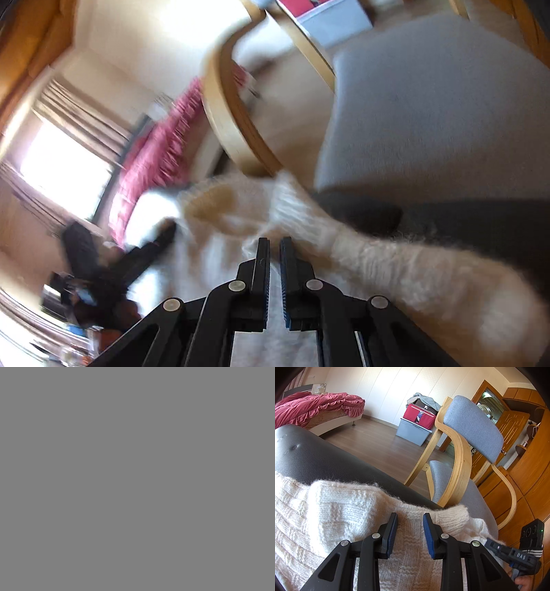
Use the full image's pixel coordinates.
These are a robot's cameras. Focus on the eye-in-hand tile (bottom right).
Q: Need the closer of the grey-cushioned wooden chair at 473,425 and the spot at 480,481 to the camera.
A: The grey-cushioned wooden chair at 473,425.
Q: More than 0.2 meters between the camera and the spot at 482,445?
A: Yes.
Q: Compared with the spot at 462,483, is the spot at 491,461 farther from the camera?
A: Yes.
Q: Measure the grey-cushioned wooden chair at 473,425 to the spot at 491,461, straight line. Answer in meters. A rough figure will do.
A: About 0.29 meters.
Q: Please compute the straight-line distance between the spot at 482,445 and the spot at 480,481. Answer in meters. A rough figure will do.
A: About 1.32 meters.
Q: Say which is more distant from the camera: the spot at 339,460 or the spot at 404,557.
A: The spot at 339,460.
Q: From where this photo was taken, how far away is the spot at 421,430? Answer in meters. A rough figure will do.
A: About 1.61 meters.
